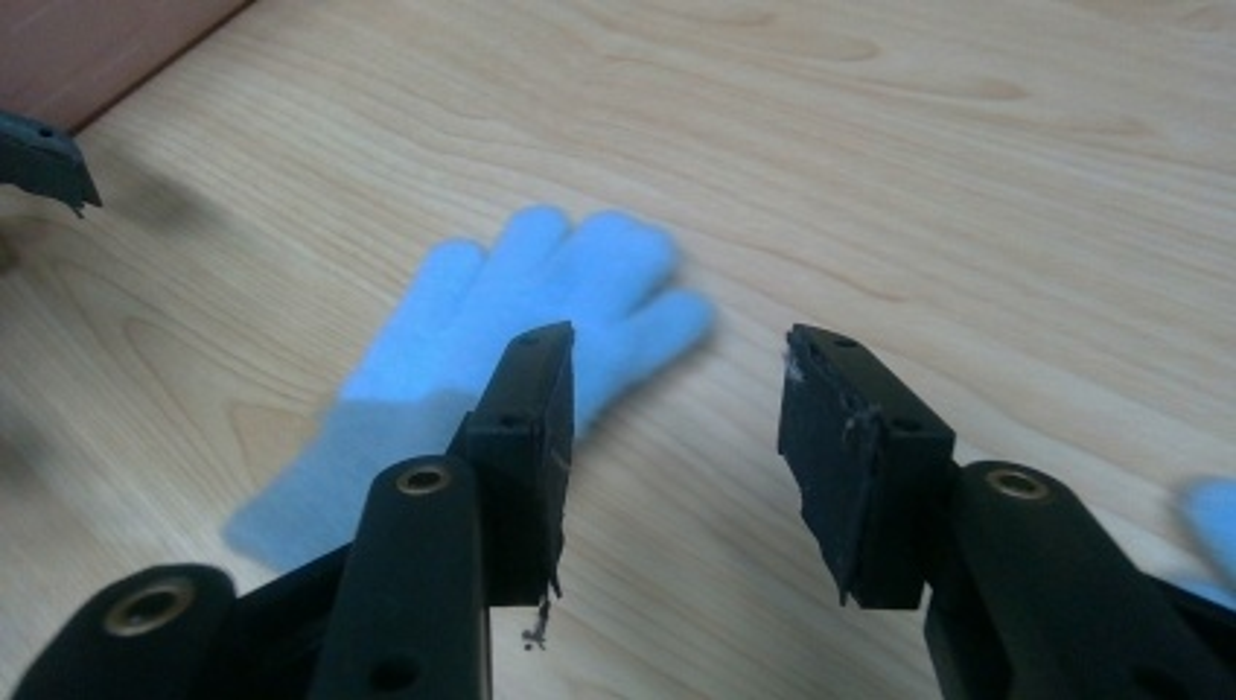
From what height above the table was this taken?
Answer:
6.2 in.
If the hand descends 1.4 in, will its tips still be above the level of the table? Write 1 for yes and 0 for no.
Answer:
1.
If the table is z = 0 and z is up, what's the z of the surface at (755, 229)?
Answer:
0.0 in.
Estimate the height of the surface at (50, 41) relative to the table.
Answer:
1.2 in.
